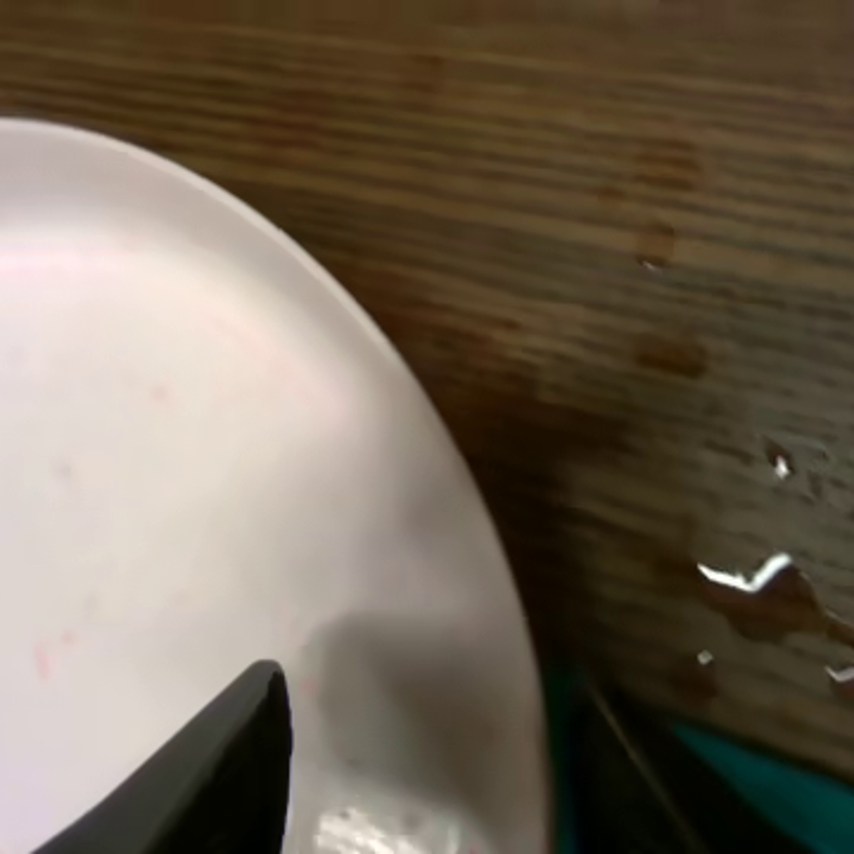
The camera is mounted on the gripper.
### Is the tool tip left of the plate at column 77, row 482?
No

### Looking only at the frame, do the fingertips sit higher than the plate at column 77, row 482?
No.

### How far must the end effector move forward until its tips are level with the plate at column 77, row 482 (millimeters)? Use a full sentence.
The forward offset of the plate at column 77, row 482 from the gripper's fingertips along the approach axis is 47 mm.

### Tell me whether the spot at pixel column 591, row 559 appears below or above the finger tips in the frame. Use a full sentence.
The spot at pixel column 591, row 559 appears above the finger tips in the frame.

